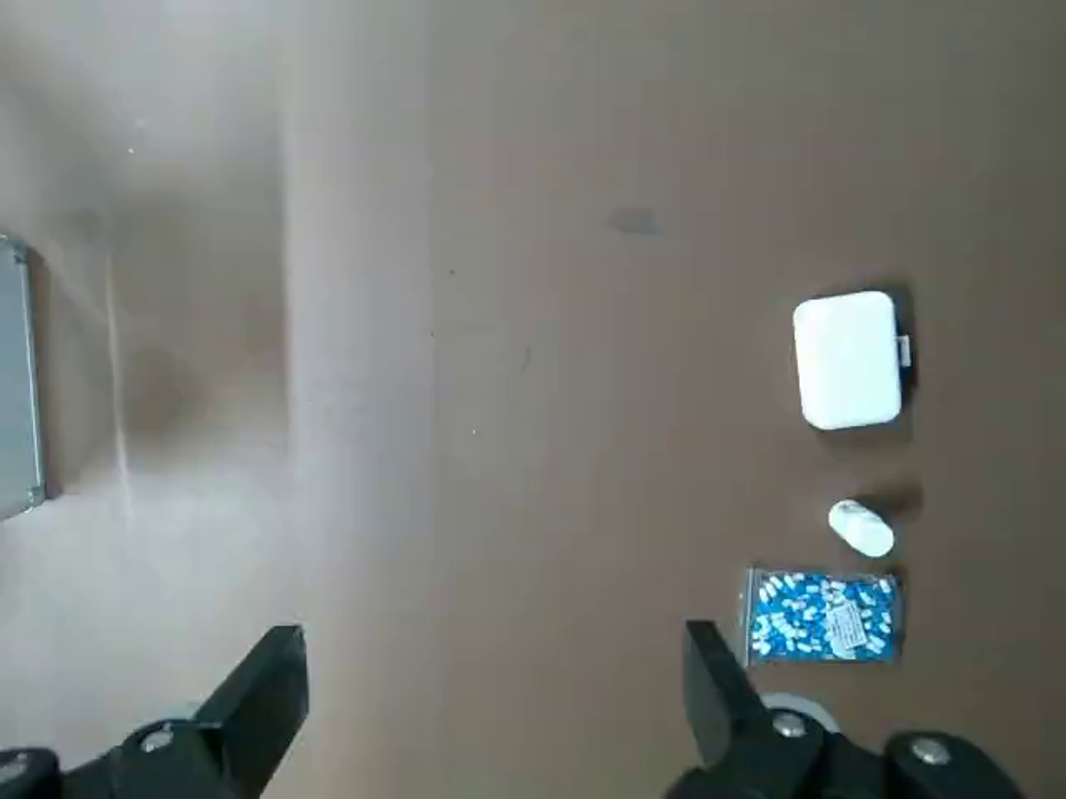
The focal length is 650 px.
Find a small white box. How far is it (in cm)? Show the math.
Position in the image: (845, 333)
Edge pixels: (842, 295), (855, 426)
Size in the image = √((855 − 842)² + (426 − 295)²) = 132 px
Real size ≈ 10.7 cm
Distance = focal length × real size / size in the image = 650 × 10.7 / 132 = 52.7 cm
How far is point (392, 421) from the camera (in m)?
0.58
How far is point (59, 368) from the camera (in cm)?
58.7
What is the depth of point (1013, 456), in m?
0.56
